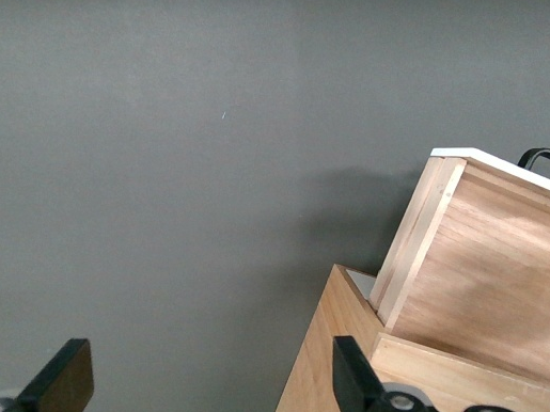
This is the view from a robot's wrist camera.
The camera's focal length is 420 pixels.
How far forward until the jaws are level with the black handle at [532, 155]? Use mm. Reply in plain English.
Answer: Along where the gripper points, the separation between its tips and the black handle at [532, 155] is 253 mm.
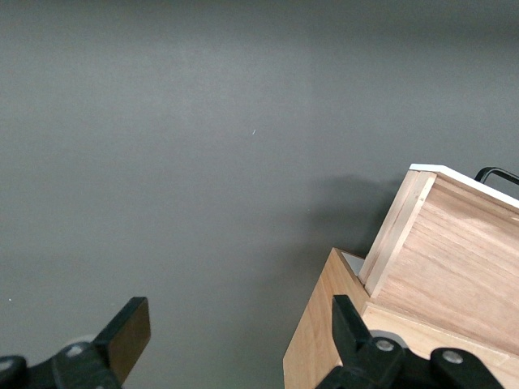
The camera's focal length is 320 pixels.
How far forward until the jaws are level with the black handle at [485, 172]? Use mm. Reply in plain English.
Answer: Along where the gripper points, the separation between its tips and the black handle at [485, 172] is 253 mm.
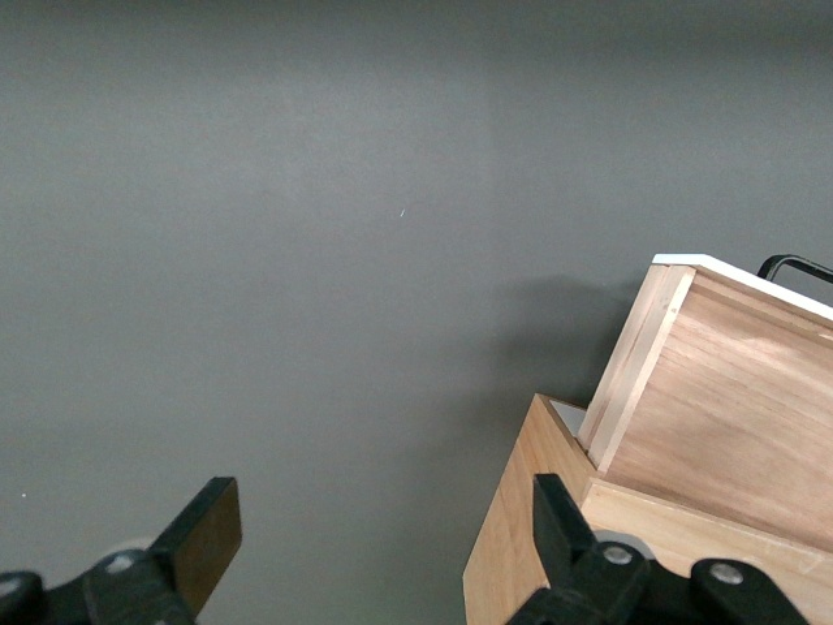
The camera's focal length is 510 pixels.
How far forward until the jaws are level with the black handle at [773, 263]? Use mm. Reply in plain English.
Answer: Along where the gripper points, the separation between its tips and the black handle at [773, 263] is 260 mm.
